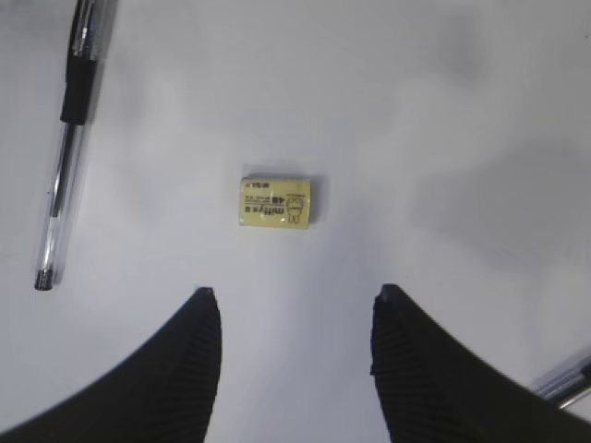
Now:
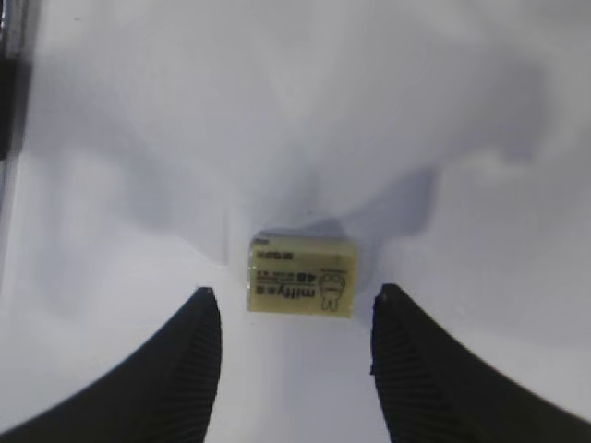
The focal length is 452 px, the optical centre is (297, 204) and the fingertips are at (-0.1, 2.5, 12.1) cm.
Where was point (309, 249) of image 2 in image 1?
[280, 181]
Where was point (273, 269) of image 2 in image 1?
[256, 195]
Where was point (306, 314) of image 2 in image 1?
[278, 226]
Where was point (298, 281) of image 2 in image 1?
[273, 202]
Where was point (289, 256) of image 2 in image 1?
[266, 185]
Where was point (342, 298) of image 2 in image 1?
[301, 214]
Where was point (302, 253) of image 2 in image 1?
[275, 184]
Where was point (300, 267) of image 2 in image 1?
[273, 193]
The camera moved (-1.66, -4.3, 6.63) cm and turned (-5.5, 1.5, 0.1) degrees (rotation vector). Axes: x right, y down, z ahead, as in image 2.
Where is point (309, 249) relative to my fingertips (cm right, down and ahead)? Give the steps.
In image 1: (280, 181)
Lens distortion: small
With the camera's turn undone = (280, 181) rotated by (5.5, -1.5, -0.1) degrees = (268, 137)
Parallax in y = 137 - 249 = -112 px
Pixels from centre = 137 - 204 = -67 px
Depth = (focal length × move down - pixels from centre × move ahead) / parallax = (452 × (-4.3) - (-67) × 6.63) / (-112) = (-1943.6 - (-444.21)) / (-112) = -1499.39 / (-112) = 13.4 cm
Right of the camera = (x - centre x) × depth / focal length = (309 - 297) × 13.4 / 452 = 0.4 cm
Down from the camera = (y - centre y) × depth / focal length = (249 - 204) × 13.4 / 452 = 1.3 cm
Offset = (right, down, depth) - fingertips = (0.4, 1.3, 13.4) - (-0.1, 2.5, 12.1) = (0.5, -1.2, 1.3) cm
Would closing now pinch that exact spot? no
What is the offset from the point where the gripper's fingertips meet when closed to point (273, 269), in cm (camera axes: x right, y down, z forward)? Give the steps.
In image 1: (256, 195)
Lens distortion: small
With the camera's turn undone = (256, 195) rotated by (5.5, -1.5, -0.1) degrees = (244, 151)
Parallax in y = 151 - 269 = -118 px
Pixels from centre = 151 - 204 = -53 px
Depth = (focal length × move down - pixels from centre × move ahead) / parallax = (452 × (-4.3) - (-53) × 6.63) / (-118) = (-1943.6 - (-351.39)) / (-118) = -1592.21 / (-118) = 13.5 cm
Right of the camera = (x - centre x) × depth / focal length = (273 - 297) × 13.5 / 452 = -0.7 cm
Down from the camera = (y - centre y) × depth / focal length = (269 - 204) × 13.5 / 452 = 1.9 cm
Offset = (right, down, depth) - fingertips = (-0.7, 1.9, 13.5) - (-0.1, 2.5, 12.1) = (-0.6, -0.6, 1.4) cm
Would closing now pinch that exact spot? no
